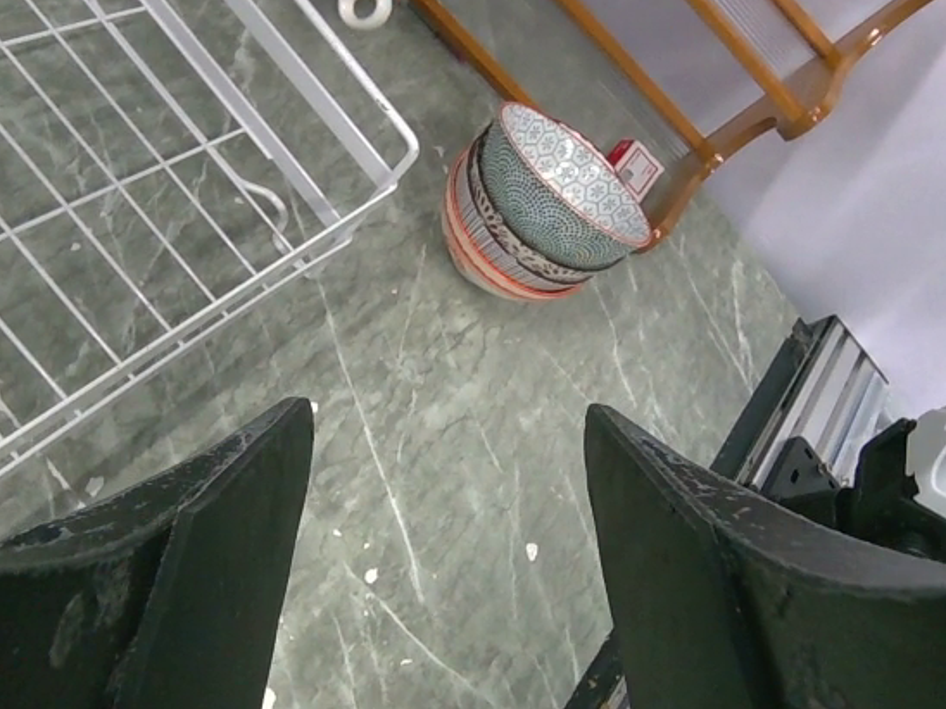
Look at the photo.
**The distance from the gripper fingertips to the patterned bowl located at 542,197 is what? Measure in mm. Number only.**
224

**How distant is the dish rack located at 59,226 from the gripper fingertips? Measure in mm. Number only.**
285

